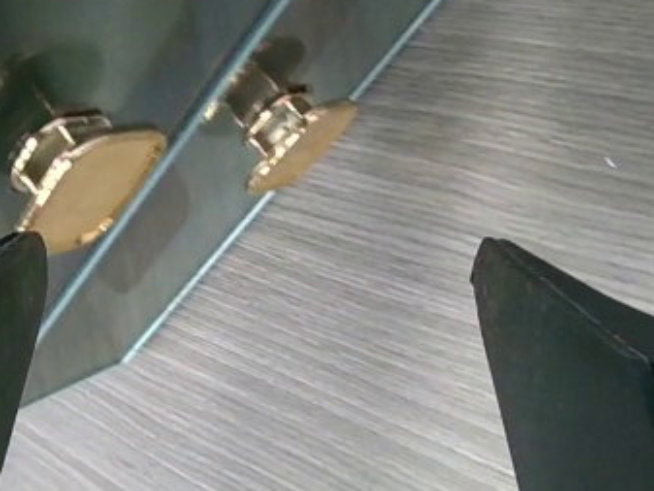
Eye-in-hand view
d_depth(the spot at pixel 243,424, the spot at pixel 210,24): 163 millimetres
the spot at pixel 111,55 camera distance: 135 millimetres
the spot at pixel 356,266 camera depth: 267 millimetres
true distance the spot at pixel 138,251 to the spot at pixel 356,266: 76 millimetres
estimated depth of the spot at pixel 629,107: 208 millimetres
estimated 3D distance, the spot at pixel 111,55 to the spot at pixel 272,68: 56 millimetres
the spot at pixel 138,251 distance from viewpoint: 234 millimetres
